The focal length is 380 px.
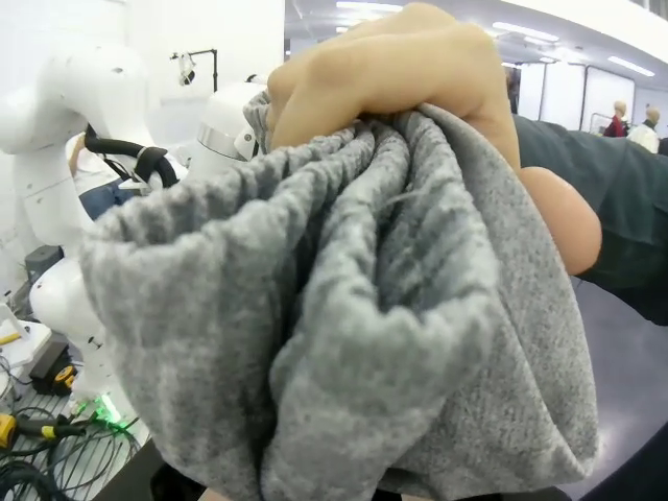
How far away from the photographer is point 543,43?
4.377m

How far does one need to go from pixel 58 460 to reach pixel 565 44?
611.3 centimetres

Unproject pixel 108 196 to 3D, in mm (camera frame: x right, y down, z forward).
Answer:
(-1634, -457, 2366)

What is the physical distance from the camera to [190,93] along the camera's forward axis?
235.5 centimetres

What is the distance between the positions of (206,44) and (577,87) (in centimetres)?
469.7

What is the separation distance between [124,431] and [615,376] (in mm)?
2464

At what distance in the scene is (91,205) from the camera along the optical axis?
231.5 cm

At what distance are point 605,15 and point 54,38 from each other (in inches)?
208.84

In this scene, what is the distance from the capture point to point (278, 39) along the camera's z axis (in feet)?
10.736

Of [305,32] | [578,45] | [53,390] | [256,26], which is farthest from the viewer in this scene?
[305,32]

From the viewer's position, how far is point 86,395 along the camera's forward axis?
0.675 meters

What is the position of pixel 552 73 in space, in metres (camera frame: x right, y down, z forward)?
(3.222, -2.763, 4.474)

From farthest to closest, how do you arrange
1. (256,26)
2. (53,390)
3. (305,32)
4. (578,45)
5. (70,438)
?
(305,32), (578,45), (256,26), (53,390), (70,438)

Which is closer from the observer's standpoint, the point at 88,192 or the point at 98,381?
the point at 98,381

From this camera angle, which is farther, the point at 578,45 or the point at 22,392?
the point at 578,45

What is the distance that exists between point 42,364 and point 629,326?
132.16 inches

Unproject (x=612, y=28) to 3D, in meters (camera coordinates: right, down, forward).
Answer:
(3.027, -2.529, 2.739)

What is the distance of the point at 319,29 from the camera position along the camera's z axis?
5.374m

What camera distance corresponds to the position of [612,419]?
1.511m

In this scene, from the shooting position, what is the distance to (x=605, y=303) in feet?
8.253

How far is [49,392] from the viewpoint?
72.7 centimetres

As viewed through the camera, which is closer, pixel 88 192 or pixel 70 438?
pixel 70 438

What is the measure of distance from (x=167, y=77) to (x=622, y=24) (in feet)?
15.249
